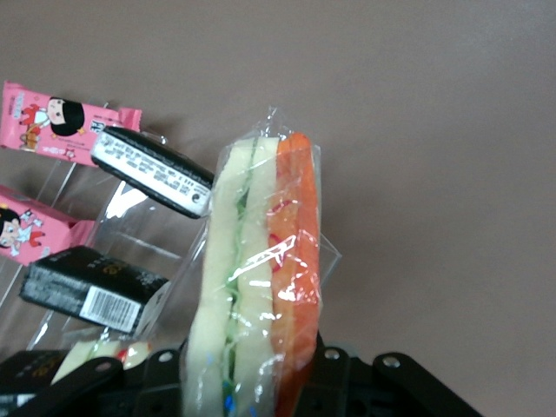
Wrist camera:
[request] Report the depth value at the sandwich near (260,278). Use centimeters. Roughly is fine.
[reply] Maybe 12 centimeters.
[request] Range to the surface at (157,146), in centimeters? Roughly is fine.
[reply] Depth: 21 centimeters.
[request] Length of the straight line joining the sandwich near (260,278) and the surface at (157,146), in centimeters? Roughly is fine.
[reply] 13 centimeters
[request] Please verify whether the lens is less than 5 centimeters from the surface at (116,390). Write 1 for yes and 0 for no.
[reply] 0
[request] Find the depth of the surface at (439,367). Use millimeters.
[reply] Approximately 357 millimeters.
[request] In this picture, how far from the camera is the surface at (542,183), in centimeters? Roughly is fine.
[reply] 35 centimeters, roughly.
